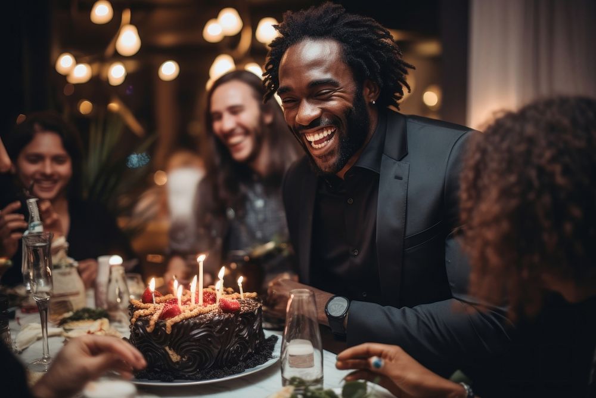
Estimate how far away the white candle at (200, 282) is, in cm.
190.2
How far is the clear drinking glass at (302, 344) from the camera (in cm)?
157.0
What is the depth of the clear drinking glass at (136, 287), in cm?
262.9
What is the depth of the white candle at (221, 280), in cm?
192.1
